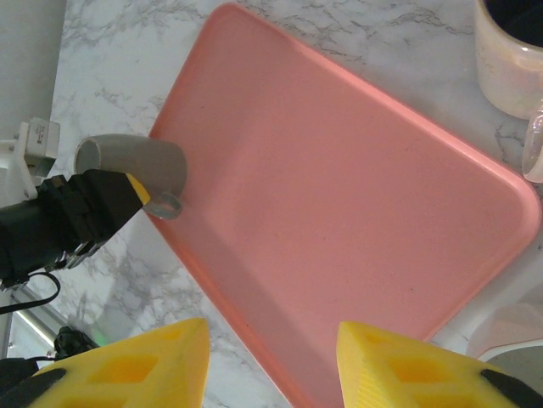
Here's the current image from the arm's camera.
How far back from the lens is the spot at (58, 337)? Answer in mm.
Around 533 millimeters
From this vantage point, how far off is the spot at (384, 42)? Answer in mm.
Around 287 millimeters
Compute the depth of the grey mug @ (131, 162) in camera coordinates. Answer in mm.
Around 357 millimeters
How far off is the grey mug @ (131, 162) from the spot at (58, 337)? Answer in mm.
Around 366 millimeters
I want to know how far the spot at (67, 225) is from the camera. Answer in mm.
Around 270 millimeters
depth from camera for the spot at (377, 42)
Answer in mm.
Around 290 millimeters
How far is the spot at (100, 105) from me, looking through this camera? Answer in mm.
Around 520 millimeters
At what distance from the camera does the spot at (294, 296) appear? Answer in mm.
Around 322 millimeters
